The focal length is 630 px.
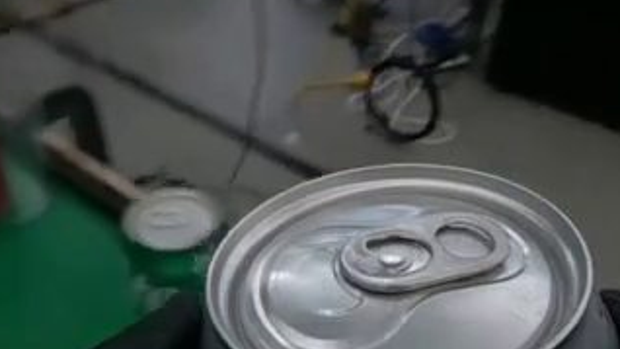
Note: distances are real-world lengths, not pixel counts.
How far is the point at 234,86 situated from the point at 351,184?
87.52 inches

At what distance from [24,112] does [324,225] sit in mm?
552

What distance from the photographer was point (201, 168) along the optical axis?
1902 mm

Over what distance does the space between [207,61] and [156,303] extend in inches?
84.31

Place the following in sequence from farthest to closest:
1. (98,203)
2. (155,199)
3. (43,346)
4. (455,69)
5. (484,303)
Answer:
(455,69) > (98,203) > (43,346) > (155,199) > (484,303)

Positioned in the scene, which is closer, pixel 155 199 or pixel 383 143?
pixel 155 199

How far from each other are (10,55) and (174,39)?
61.6 cm

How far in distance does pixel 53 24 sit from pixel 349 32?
1.229 m

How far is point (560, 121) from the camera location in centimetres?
215.3

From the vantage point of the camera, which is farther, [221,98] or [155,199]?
[221,98]

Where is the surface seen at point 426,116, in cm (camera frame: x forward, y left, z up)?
(212.7, -39.2, 19.5)

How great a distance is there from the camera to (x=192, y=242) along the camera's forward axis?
36.1 centimetres

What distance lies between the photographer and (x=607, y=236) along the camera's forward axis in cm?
167.8

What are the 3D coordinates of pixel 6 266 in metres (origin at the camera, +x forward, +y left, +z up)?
(0.520, 0.250, -0.076)

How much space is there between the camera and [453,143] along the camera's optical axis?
202.9 centimetres

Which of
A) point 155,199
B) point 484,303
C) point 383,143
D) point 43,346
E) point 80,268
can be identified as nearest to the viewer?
point 484,303

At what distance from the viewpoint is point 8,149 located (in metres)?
0.558

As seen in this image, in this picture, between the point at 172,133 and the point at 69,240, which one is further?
the point at 172,133

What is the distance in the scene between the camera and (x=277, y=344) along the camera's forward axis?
0.081 m

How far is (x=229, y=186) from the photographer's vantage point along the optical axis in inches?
73.24

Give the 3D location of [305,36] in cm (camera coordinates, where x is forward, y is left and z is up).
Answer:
(261.9, 1.8, 56.5)

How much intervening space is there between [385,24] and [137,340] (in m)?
2.681

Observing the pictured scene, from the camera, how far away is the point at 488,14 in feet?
8.663
